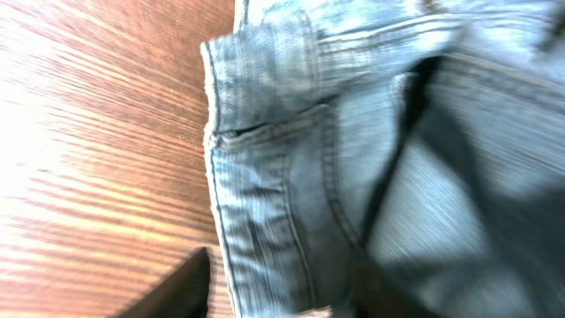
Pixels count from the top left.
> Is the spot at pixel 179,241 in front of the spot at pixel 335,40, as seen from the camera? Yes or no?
No
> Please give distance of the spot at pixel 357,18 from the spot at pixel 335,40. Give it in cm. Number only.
1.4
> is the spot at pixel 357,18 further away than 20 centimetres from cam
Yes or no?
No
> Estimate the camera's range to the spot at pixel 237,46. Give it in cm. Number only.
10.6
